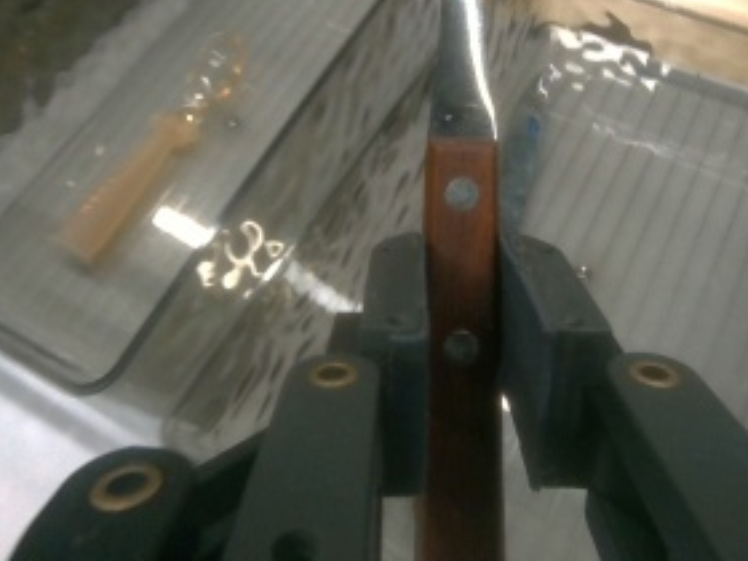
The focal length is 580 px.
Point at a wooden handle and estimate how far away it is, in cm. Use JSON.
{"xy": [94, 225], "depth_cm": 25.6}
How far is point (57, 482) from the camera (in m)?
0.216
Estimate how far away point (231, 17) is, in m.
0.319
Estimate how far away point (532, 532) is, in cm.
19.6
